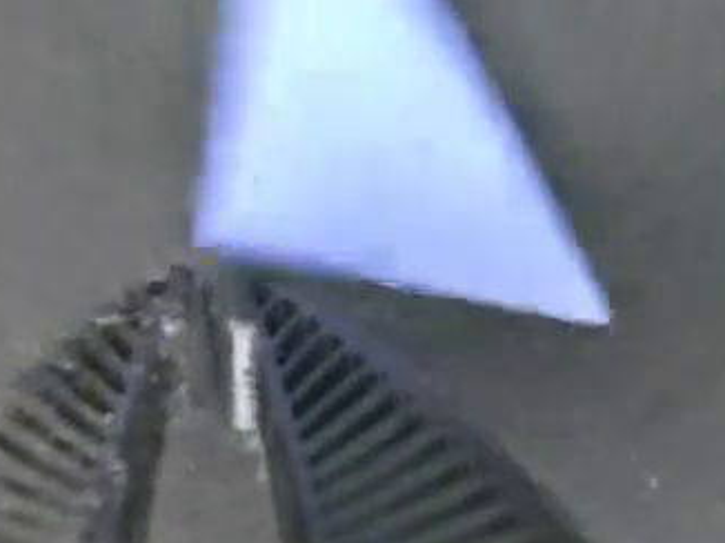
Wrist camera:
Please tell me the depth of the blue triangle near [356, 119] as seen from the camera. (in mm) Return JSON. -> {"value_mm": 116}
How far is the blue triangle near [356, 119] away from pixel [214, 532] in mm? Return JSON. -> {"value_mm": 72}
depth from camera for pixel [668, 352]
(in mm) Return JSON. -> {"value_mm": 142}
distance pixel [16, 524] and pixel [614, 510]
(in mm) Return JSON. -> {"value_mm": 98}
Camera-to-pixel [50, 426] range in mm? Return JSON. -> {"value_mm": 97}
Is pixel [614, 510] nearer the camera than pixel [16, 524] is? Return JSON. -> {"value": false}
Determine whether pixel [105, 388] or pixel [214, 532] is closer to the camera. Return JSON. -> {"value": "pixel [105, 388]"}
